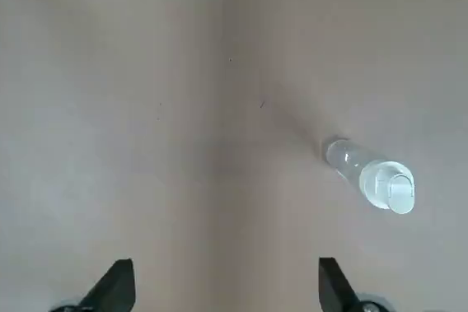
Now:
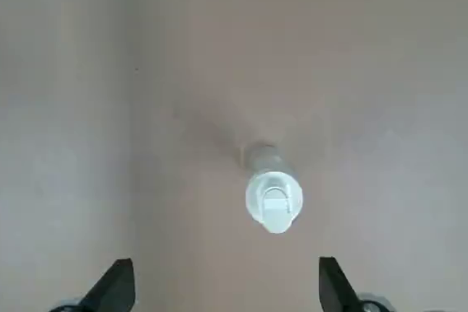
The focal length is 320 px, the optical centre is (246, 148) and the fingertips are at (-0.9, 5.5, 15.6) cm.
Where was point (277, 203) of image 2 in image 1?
[403, 188]
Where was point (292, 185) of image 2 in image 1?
[408, 174]
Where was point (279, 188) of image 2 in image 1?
[404, 175]
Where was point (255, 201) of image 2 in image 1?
[372, 187]
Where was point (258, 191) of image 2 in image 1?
[376, 178]
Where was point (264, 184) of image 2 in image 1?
[382, 172]
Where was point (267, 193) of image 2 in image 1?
[394, 179]
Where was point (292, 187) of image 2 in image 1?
[409, 175]
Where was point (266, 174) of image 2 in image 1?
[384, 163]
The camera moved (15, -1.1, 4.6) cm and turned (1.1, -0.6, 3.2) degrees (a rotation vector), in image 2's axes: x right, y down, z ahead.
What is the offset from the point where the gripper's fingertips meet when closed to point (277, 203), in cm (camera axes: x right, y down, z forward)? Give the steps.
In image 1: (403, 188)
Lens distortion: small
Corrected for the turn = (403, 188) rotated by (-1.1, 0.6, -3.2) degrees = (410, 185)
Shift in x = 410 − 277 = 133 px
Pixels from centre = 410 − 246 = 164 px
Depth = (focal length × move right − pixels from centre × move ahead) ÷ shift = (320 × 15 − 164 × 4.6) ÷ 133 = (4800 − 754.4) ÷ 133 = 4045.6 ÷ 133 = 30.4 cm
Right of the camera = (x − centre x) × depth ÷ focal length = (277 − 246) × 30.4 ÷ 320 = 2.9 cm
Down from the camera = (y − centre y) × depth ÷ focal length = (203 − 148) × 30.4 ÷ 320 = 5.2 cm
Offset = (right, down, depth) − fingertips = (2.9, 5.2, 30.4) − (-0.9, 5.5, 15.6) = (3.8, -0.3, 14.8) cm
Would closing now pinch that exact spot? no
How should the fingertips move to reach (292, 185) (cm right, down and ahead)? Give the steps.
In image 1: (408, 174)
Lens distortion: small
Corrected for the turn = (408, 174) rotated by (-1.1, 0.6, -3.2) degrees = (414, 171)
Shift in x = 414 − 292 = 122 px
Pixels from centre = 414 − 246 = 168 px
Depth = (focal length × move right − pixels from centre × move ahead) ÷ shift = (320 × 15 − 168 × 4.6) ÷ 122 = (4800 − 772.8) ÷ 122 = 4027.2 ÷ 122 = 33.0 cm
Right of the camera = (x − centre x) × depth ÷ focal length = (292 − 246) × 33.0 ÷ 320 = 4.7 cm
Down from the camera = (y − centre y) × depth ÷ focal length = (185 − 148) × 33.0 ÷ 320 = 3.8 cm
Offset = (right, down, depth) − fingertips = (4.7, 3.8, 33.0) − (-0.9, 5.5, 15.6) = (5.6, -1.7, 17.4) cm
Would closing now pinch that exact spot? no
